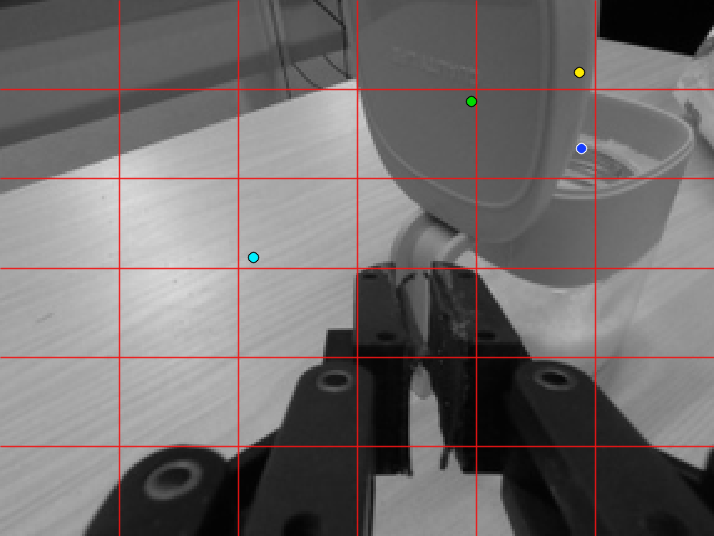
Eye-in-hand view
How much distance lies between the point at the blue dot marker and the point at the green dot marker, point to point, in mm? 99 mm
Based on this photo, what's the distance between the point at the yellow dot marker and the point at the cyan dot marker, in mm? 237 mm
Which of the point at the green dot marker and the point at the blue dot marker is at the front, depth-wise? the point at the green dot marker
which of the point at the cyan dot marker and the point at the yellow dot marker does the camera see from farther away the point at the cyan dot marker
